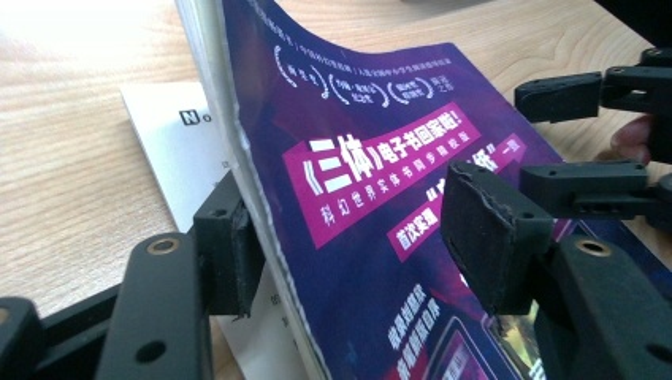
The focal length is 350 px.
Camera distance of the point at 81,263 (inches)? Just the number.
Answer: 3.8
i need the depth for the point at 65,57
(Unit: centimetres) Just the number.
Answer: 12.9
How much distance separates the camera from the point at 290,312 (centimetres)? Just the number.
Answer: 9.4
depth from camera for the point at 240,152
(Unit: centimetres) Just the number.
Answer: 8.2
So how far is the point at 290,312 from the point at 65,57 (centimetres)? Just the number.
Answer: 12.8
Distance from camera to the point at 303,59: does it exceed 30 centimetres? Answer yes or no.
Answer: No.
